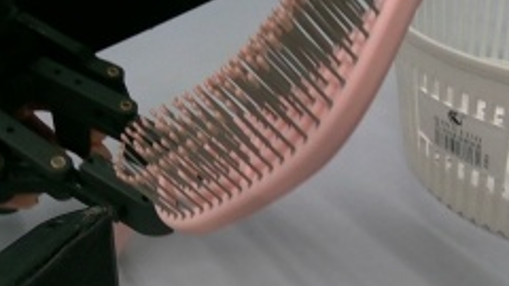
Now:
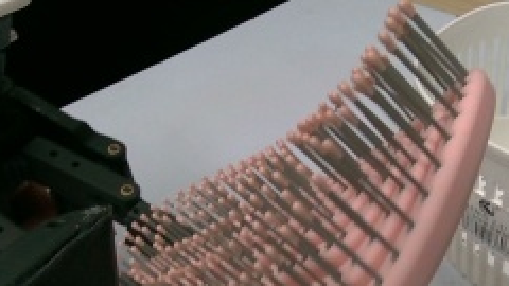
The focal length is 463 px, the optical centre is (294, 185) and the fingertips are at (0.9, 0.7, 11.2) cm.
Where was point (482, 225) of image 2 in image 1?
[451, 138]
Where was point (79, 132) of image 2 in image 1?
[81, 55]
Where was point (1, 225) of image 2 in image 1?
[12, 126]
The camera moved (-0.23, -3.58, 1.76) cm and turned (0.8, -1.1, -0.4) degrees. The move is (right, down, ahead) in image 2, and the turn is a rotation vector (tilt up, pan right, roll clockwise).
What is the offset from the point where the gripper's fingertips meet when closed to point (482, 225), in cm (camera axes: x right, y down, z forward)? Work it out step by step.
Same point in image 1: (451, 138)
Lens distortion: small
Corrected for the turn = (451, 138) rotated by (-0.8, 1.1, 0.4) degrees = (461, 145)
Disparity in y = 145 - 225 = -80 px
Pixels from centre = 145 - 185 = -40 px
Depth = (focal length * move down - pixels from centre * move ahead) / disparity = (463 * (-3.58) - (-40) * 1.76) / (-80) = (-1657.54 - (-70.4)) / (-80) = -1587.14 / (-80) = 19.8 cm
Right of the camera = (x - centre x) * depth / focal length = (482 - 294) * 19.8 / 463 = 8.0 cm
Down from the camera = (y - centre y) * depth / focal length = (225 - 185) * 19.8 / 463 = 1.7 cm
Offset = (right, down, depth) - fingertips = (8.0, 1.7, 19.8) - (0.9, 0.7, 11.2) = (7.1, 1.0, 8.6) cm
If I closed now, would that point be between the fingertips? no
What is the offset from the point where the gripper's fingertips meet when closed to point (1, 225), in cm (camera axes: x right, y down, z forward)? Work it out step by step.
Same point in image 1: (12, 126)
Lens distortion: small
Corrected for the turn = (12, 126) rotated by (-0.8, 1.1, 0.4) degrees = (25, 131)
Disparity in y = 131 - 225 = -94 px
Pixels from centre = 131 - 185 = -54 px
Depth = (focal length * move down - pixels from centre * move ahead) / disparity = (463 * (-3.58) - (-54) * 1.76) / (-94) = (-1657.54 - (-95.04)) / (-94) = -1562.5 / (-94) = 16.6 cm
Right of the camera = (x - centre x) * depth / focal length = (1 - 294) * 16.6 / 463 = -10.5 cm
Down from the camera = (y - centre y) * depth / focal length = (225 - 185) * 16.6 / 463 = 1.4 cm
Offset = (right, down, depth) - fingertips = (-10.5, 1.4, 16.6) - (0.9, 0.7, 11.2) = (-11.4, 0.7, 5.4) cm
If I closed now, would that point be between the fingertips? no
